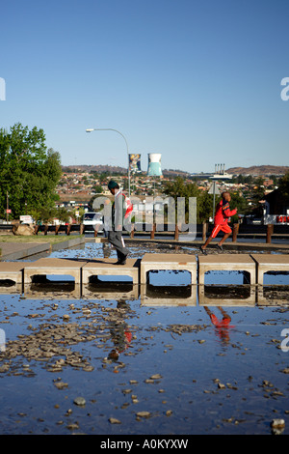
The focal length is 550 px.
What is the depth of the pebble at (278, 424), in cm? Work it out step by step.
Edges: (270, 424), (285, 424)
Actual size: about 12.3 cm
Size in pixels = 285 - 270 = 15 px
Depth = focal length * actual size / size in pixels = 550 * 12.3 / 15 = 451.0 cm
